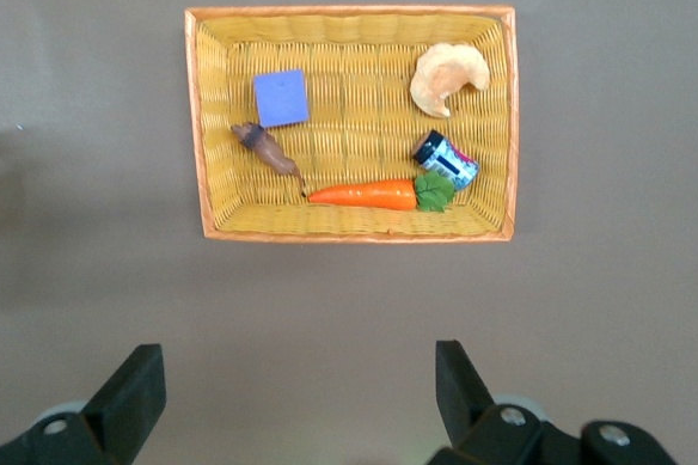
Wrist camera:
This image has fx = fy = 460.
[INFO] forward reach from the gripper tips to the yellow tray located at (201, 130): 41.7 centimetres
